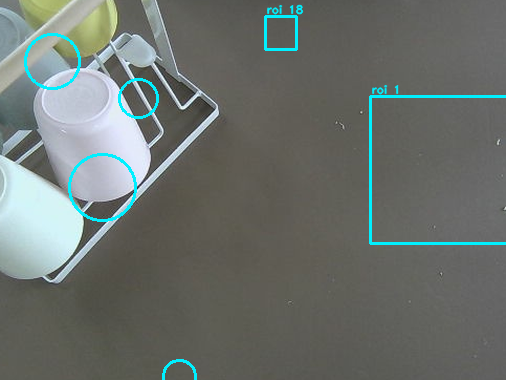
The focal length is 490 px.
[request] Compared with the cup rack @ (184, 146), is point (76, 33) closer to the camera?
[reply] yes
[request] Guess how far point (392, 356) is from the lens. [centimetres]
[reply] 44 centimeters
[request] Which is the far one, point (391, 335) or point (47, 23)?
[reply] point (391, 335)
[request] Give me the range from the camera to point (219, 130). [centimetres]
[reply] 50 centimeters
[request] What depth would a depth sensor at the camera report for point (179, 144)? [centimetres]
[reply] 50 centimeters
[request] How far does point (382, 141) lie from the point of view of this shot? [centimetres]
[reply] 50 centimeters
